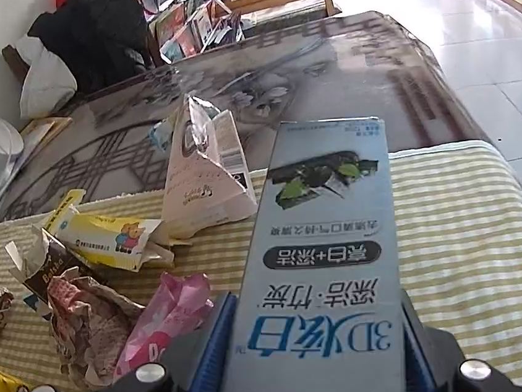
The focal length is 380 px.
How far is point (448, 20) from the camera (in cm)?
244.7
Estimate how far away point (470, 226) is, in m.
0.251
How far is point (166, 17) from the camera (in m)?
1.217
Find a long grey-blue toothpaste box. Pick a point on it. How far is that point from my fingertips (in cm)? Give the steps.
Where the fingertips would meet: at (317, 308), depth ≈ 12.9 cm
Long grey-blue toothpaste box: at (322, 310), depth ≈ 10.3 cm
Forward = object depth - fingertip depth = 10.3 - 12.9 = -2.6 cm
Right of the fingertips ≈ 0.1 cm
Down from the fingertips ≈ -0.7 cm
Distance = √(forward² + right² + down²) = √((-2.6)² + 0.1² + (-0.7)²) = 2.7 cm
